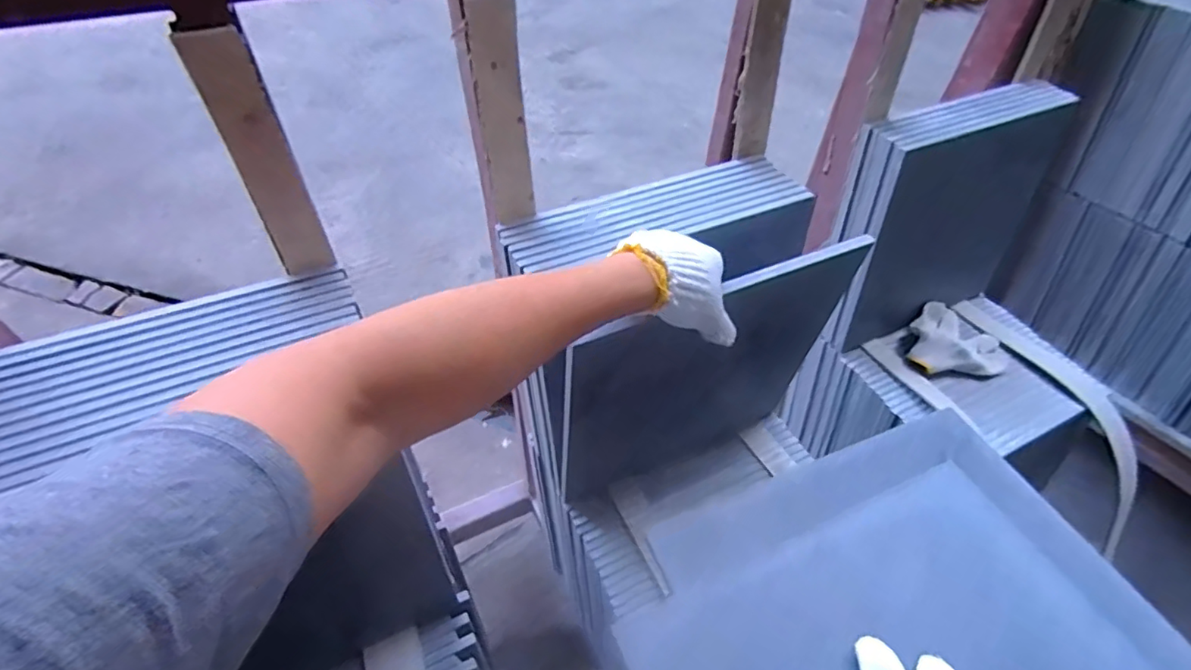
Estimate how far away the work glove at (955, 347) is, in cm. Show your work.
Edges: (913, 320), (996, 375)
Physical span ≈ 14.1 cm
Span in the image = √((996 - 913)² + (375 - 320)²) = 100 px
Focal length ≈ 570 px
Depth = focal length × physical span / span in the image = 570 × 14.1 / 100 = 80.4 cm
